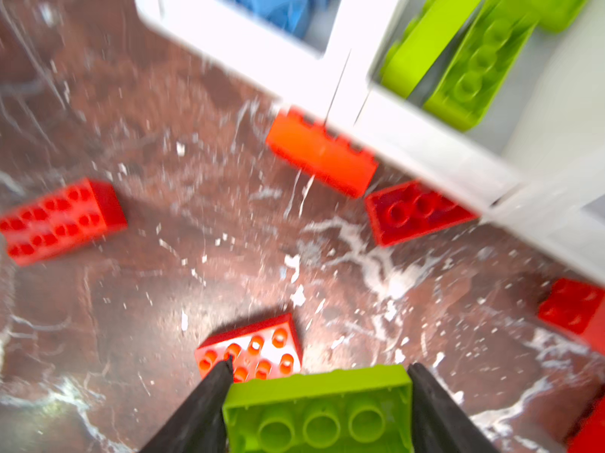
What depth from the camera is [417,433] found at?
0.261 ft

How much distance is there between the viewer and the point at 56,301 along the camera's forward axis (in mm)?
193

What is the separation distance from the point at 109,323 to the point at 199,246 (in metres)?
0.084

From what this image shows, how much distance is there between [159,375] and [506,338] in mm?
249

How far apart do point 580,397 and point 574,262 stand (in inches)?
4.32

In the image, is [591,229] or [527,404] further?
[527,404]

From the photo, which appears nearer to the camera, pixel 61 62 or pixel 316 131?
pixel 316 131

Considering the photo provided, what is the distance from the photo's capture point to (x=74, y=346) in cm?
19.3

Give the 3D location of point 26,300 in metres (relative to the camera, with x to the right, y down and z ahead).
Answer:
(-0.198, 0.050, 0.194)

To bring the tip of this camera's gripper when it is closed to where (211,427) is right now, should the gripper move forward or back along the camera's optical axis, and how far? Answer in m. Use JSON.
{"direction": "back", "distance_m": 0.018}

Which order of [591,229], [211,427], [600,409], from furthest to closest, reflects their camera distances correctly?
[600,409] > [591,229] > [211,427]

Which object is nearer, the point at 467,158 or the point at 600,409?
the point at 467,158

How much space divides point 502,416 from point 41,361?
336 mm

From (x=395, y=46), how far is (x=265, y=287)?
0.161 metres

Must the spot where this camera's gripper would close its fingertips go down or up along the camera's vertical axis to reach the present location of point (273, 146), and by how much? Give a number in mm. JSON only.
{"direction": "up", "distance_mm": 95}

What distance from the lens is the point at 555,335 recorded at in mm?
171

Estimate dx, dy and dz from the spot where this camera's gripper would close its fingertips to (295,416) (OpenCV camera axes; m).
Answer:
(-0.006, 0.005, -0.014)

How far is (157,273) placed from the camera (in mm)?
188

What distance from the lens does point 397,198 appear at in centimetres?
15.5

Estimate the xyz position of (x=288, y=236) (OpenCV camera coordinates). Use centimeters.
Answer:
(-1.0, 0.7, 18.1)

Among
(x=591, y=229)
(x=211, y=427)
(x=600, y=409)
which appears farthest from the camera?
(x=600, y=409)

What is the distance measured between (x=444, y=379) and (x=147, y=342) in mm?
214

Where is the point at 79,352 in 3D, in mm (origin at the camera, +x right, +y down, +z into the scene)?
(-161, 85, 193)

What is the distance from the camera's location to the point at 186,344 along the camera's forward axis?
0.188 metres

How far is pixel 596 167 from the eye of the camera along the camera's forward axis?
0.342 feet

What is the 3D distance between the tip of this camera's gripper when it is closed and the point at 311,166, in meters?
0.100

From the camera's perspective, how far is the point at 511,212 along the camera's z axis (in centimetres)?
13.5
